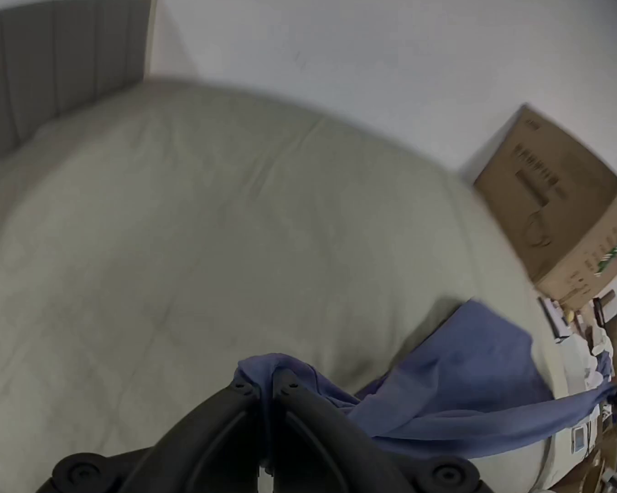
From the camera's point of view, is point (300,397) or point (135,66) farther away? Format: JSON
Answer: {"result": "point (135,66)"}
Is point (422,234) nearer the camera than point (271,123) is? Format: JSON
Answer: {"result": true}
At what distance from the camera does point (192,100) appear in centimeters? Format: JSON
Answer: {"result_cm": 61.5}
Which one is closer up, point (336,138) or point (373,279)? Format: JSON
Answer: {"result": "point (373,279)"}
Point (300,397) and point (135,66): distance in centimeters? Format: JSON
Answer: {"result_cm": 110.4}
Point (336,138) to point (422,234), how far in centimeters? Format: JSON
Answer: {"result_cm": 37.0}
